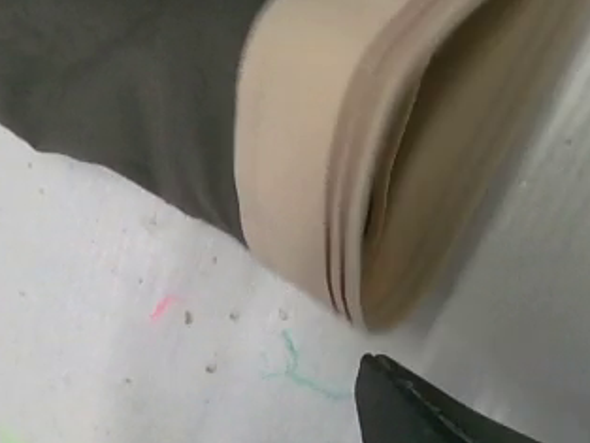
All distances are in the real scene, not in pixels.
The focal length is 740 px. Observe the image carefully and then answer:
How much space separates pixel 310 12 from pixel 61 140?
9.5 cm

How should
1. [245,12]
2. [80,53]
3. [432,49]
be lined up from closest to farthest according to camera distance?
[432,49] < [245,12] < [80,53]

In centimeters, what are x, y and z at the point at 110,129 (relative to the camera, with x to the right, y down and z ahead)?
(-5.1, -2.6, 20.0)

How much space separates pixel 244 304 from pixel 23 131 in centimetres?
9.2

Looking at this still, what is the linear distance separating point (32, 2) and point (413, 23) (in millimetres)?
122

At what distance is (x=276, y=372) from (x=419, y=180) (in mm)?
65

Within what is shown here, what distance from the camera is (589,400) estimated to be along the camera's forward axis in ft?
0.501

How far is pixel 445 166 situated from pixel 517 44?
2.8 cm

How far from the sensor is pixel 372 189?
0.153m

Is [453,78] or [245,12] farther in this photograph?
[245,12]

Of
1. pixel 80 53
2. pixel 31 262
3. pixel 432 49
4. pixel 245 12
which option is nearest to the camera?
pixel 432 49

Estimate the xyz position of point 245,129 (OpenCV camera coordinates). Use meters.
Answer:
(-0.011, -0.021, 0.166)

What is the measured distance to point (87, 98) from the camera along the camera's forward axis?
0.666ft

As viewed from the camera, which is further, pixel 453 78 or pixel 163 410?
pixel 163 410

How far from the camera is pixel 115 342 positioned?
221 mm

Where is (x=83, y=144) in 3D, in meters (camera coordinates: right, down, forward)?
(-0.061, -0.022, 0.207)

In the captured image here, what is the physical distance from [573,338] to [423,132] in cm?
5.1

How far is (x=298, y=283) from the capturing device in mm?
172

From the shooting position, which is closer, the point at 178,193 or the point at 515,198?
the point at 515,198

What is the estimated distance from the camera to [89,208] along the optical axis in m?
0.224

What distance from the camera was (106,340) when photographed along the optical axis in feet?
0.731

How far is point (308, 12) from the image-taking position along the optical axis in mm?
156

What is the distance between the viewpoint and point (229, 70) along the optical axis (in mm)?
179
